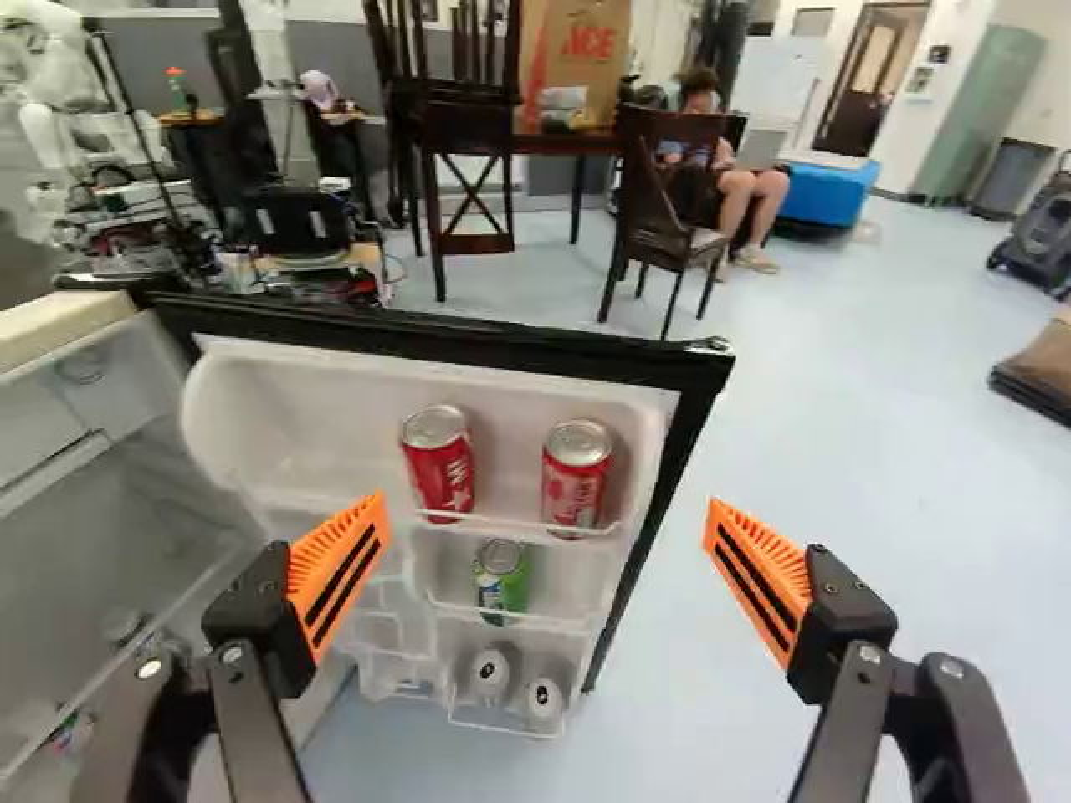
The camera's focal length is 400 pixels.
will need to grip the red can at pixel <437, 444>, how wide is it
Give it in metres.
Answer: I'd estimate 0.051 m.
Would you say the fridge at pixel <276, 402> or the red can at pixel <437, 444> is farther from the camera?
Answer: The fridge.
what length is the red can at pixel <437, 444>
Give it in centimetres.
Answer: Best guess, 9.1 cm.
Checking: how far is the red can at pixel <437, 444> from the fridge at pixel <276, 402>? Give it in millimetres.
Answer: I'd say 178 mm.
